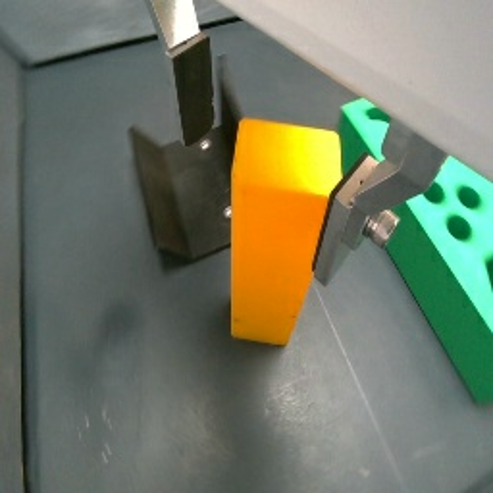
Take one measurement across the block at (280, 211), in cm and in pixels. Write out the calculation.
Real span ~ 14.8 cm
Opposite edges: (262, 342), (293, 125)
Apparent span = sqrt((293 - 262)**2 + (342 - 125)**2) = 219 px
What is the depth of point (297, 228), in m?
0.15
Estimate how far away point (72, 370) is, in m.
0.24
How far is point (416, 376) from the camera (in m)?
0.25
